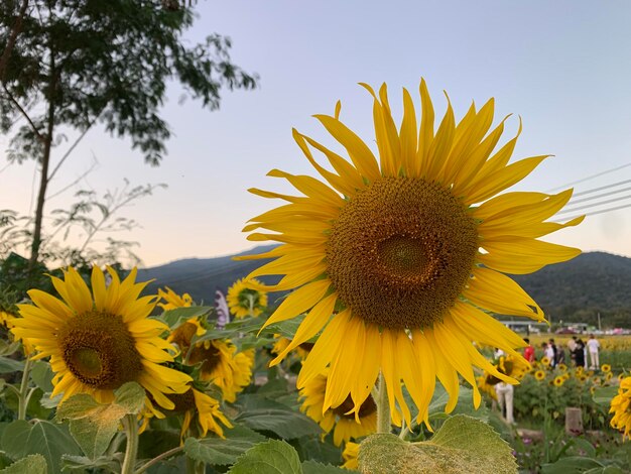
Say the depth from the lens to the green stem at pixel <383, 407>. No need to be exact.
Approximately 74 centimeters.
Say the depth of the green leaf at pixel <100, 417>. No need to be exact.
Approximately 80 centimeters.
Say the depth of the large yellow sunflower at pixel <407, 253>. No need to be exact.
Approximately 75 centimeters.
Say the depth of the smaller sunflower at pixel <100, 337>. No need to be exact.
Approximately 93 centimeters.
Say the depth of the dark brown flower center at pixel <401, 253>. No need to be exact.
Approximately 75 centimeters.
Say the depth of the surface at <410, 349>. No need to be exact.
Approximately 75 centimeters.
